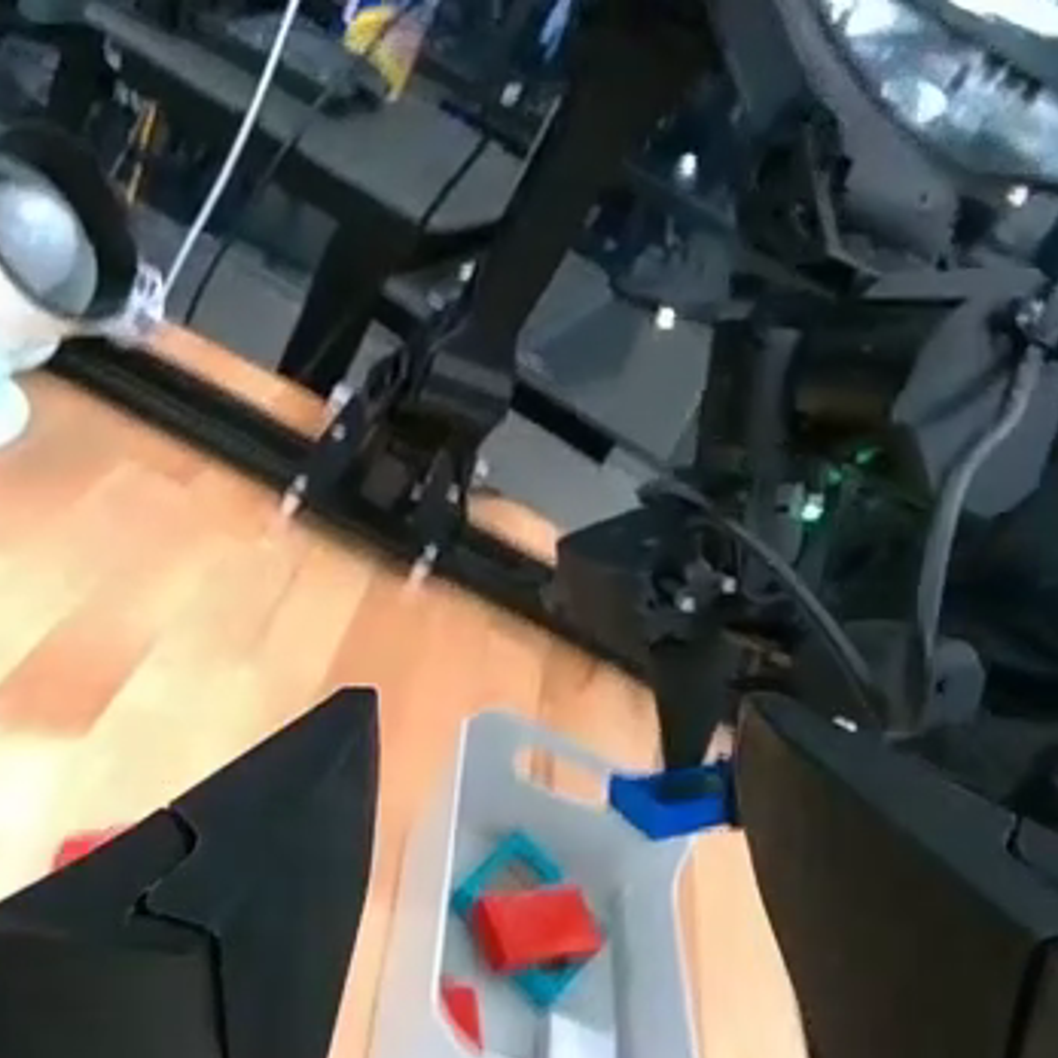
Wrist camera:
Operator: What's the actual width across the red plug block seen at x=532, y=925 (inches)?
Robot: ~1.4 inches.
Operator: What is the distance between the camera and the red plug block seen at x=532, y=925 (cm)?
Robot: ~48.2 centimetres.
